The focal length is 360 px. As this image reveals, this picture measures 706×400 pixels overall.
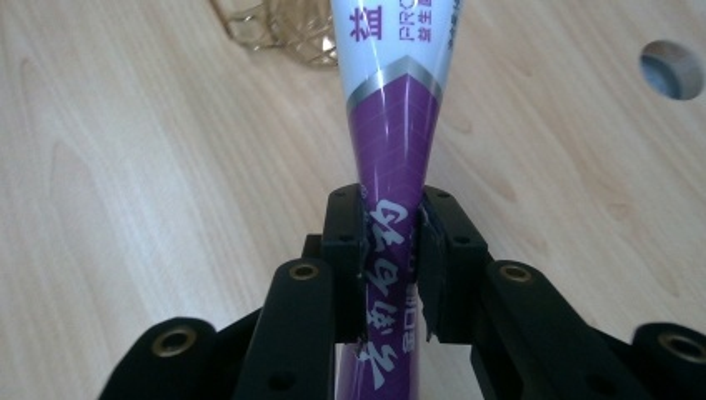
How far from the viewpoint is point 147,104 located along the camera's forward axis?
214mm

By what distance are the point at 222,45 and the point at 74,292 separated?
0.537 feet

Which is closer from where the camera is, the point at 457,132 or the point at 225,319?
the point at 225,319

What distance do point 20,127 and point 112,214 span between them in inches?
2.98

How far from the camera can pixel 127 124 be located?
210 millimetres

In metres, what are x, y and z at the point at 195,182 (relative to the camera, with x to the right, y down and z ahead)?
(-0.089, -0.010, 0.204)

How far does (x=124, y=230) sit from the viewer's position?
0.634ft

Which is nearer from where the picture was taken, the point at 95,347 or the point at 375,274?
the point at 375,274

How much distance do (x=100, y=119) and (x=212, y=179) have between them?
0.075 m

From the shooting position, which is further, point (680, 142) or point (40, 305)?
point (680, 142)

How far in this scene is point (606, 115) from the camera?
0.246 metres

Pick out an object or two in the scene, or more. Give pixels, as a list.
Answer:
- purple tube (388,125)

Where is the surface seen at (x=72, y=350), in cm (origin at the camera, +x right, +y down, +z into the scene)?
(-13.7, 7.4, 17.6)

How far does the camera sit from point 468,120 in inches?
9.20

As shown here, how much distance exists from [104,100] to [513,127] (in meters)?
0.254

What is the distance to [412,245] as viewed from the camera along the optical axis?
0.093m

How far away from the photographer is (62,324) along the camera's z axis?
0.179 metres

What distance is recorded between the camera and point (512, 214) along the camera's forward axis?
21.9 centimetres
